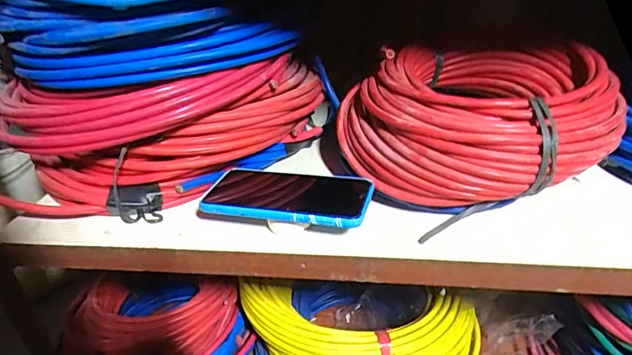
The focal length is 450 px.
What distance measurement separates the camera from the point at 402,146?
405mm

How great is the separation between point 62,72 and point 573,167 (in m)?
0.449

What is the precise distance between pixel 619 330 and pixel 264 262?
450 mm

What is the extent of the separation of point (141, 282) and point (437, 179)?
2.067 feet

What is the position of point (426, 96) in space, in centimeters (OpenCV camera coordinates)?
(9.9, -7.2, 39.9)

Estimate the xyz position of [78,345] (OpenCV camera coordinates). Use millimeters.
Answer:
(-341, 240, 646)

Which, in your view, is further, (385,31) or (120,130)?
(385,31)

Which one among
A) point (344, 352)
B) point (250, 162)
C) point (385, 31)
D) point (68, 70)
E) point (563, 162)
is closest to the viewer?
point (563, 162)

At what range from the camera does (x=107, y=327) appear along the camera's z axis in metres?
0.661

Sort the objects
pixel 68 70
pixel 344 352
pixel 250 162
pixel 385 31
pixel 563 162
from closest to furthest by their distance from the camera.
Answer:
pixel 563 162 < pixel 68 70 < pixel 250 162 < pixel 344 352 < pixel 385 31

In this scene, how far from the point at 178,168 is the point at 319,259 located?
17.6 centimetres

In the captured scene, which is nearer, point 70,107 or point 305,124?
point 70,107

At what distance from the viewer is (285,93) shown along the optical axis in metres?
0.484

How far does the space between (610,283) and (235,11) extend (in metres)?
0.388

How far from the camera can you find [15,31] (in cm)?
38.5

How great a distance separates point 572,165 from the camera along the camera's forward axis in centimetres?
36.8

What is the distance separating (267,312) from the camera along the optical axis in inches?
23.99

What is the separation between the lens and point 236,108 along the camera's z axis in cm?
44.8

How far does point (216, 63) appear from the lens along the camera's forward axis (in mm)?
417

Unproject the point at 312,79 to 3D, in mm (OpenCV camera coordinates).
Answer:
(-4, -118, 539)

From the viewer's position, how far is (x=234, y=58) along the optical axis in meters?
0.425

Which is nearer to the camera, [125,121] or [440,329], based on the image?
[125,121]

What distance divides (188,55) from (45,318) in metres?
0.571
